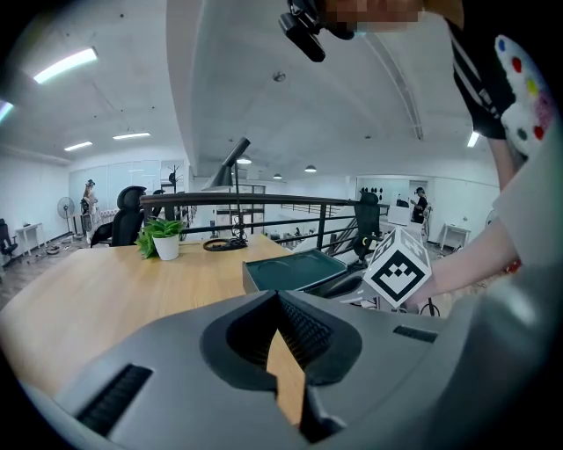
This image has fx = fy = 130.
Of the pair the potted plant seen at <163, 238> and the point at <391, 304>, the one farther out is the potted plant seen at <163, 238>.
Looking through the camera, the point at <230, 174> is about 0.582 metres away.
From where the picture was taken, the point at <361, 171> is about 4.793 metres away.
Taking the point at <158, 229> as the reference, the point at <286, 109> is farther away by 2.577 metres.
